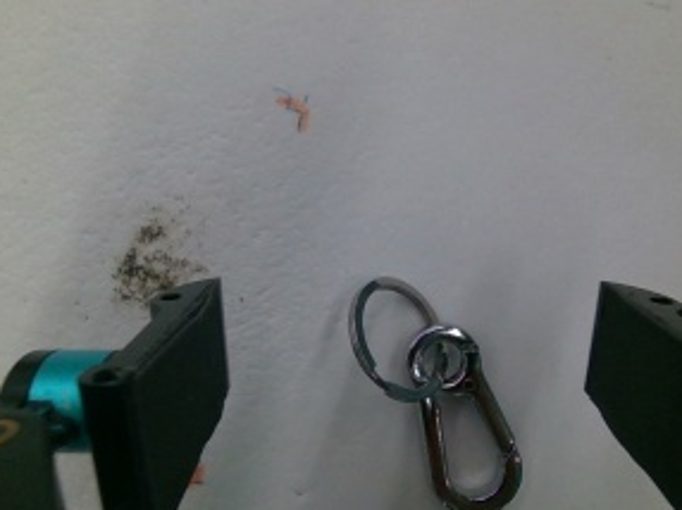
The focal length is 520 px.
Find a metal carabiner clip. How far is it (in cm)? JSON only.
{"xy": [437, 375], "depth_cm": 13.1}
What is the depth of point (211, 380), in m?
0.088
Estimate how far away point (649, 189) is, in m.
0.140
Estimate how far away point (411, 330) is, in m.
0.135
